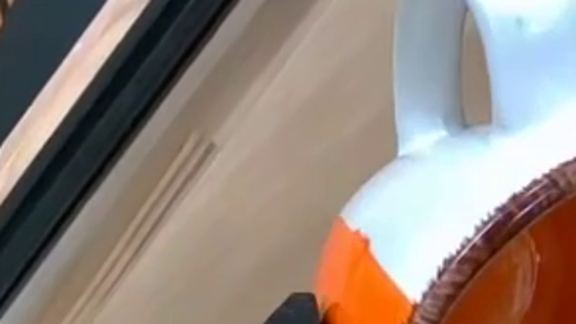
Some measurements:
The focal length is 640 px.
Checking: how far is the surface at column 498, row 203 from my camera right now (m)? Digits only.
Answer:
0.069
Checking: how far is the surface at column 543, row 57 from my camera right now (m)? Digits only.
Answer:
0.077
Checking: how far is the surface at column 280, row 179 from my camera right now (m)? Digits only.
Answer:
0.197
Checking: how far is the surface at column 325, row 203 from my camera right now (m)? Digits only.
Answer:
0.194
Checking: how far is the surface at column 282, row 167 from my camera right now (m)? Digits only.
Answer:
0.198
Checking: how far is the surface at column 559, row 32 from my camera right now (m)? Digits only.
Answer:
0.077
